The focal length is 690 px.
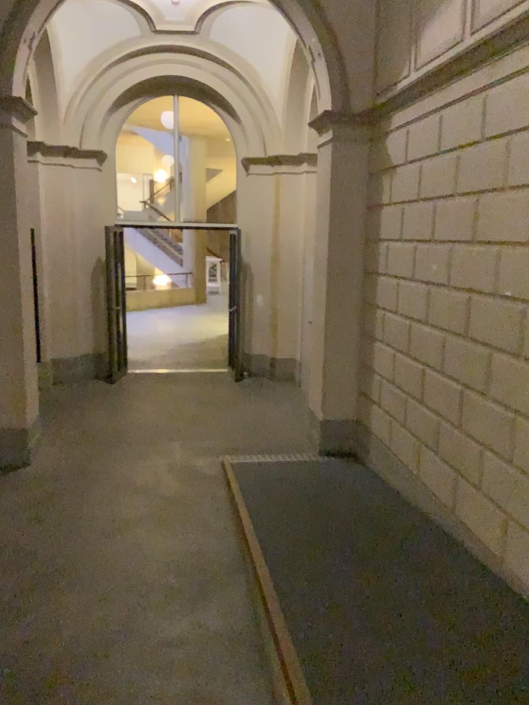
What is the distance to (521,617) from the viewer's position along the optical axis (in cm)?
319

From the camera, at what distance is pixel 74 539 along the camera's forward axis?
4579 mm

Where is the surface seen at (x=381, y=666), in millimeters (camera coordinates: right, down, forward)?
(470, 1256, 2751)

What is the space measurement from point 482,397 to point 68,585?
2619 mm

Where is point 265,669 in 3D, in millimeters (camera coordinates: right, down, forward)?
(5, 1497, 3250)

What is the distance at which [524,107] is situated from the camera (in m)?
3.42

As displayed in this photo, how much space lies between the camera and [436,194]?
4562 millimetres

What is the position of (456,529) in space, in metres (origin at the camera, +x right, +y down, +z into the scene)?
(1.19, 1.10, 4.26)

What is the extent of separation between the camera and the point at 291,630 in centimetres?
302

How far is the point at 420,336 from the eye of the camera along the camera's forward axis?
484 centimetres

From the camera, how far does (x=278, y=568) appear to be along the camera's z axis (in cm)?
371

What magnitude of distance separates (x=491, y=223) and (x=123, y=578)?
2.95m

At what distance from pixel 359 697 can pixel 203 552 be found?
206 cm

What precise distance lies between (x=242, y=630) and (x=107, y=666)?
2.35 feet

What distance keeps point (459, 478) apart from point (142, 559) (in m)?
2.04

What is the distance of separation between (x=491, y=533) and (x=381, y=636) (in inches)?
42.7

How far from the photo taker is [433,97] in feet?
15.0

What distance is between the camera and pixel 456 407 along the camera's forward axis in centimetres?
425
